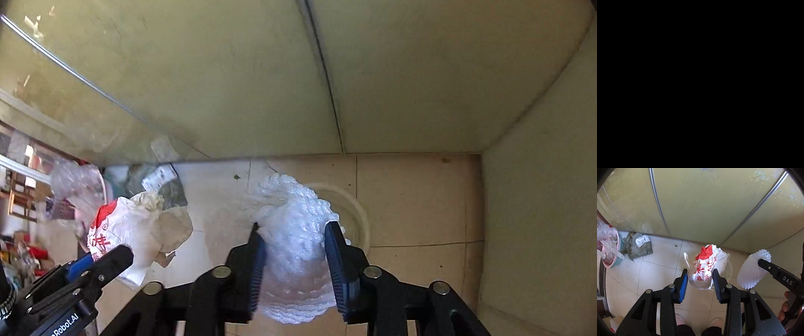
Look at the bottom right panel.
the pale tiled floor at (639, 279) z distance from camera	42.9 cm
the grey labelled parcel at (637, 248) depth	43.6 cm
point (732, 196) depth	17.9 cm
